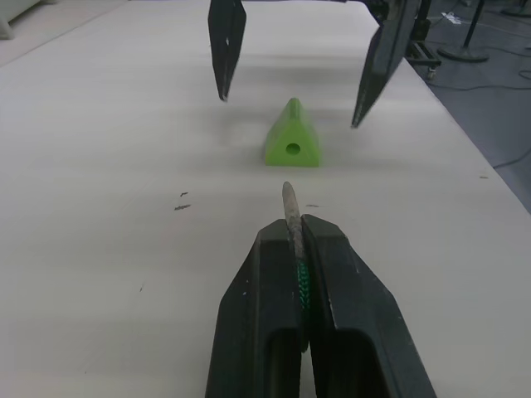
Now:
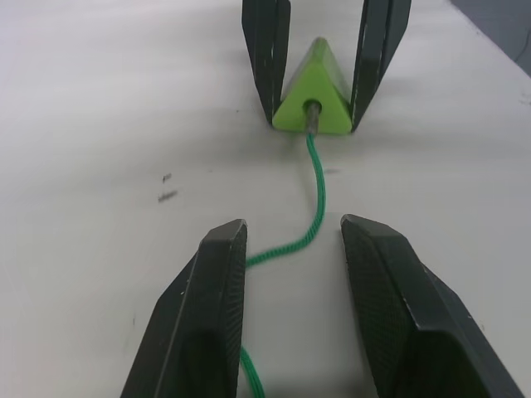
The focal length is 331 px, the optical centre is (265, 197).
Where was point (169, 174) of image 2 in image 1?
[186, 192]
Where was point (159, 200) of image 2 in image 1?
[175, 210]
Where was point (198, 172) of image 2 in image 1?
[209, 193]
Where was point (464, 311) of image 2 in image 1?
on the gripper
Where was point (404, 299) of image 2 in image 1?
on the gripper
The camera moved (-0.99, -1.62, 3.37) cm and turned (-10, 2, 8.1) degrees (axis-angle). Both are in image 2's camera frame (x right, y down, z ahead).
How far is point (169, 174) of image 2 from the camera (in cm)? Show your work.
Match in image 1: (186, 192)
Lens distortion: small
Corrected for the turn = (186, 192) rotated by (10, -2, -8.1) degrees = (168, 146)
Parallax in y = 146 - 174 = -28 px
Pixels from centre = 146 - 197 = -51 px
Depth = (focal length · move down - pixels from centre · move ahead) / parallax = (331 · (-1.62) - (-51) · 3.37) / (-28) = (-536.22 - (-171.87)) / (-28) = -364.35 / (-28) = 13.0 cm
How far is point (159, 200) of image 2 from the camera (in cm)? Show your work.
Match in image 1: (175, 210)
Lens distortion: small
Corrected for the turn = (175, 210) rotated by (10, -2, -8.1) degrees = (161, 166)
Parallax in y = 166 - 200 = -34 px
Pixels from centre = 166 - 197 = -31 px
Depth = (focal length · move down - pixels from centre · move ahead) / parallax = (331 · (-1.62) - (-31) · 3.37) / (-34) = (-536.22 - (-104.47)) / (-34) = -431.75 / (-34) = 12.7 cm
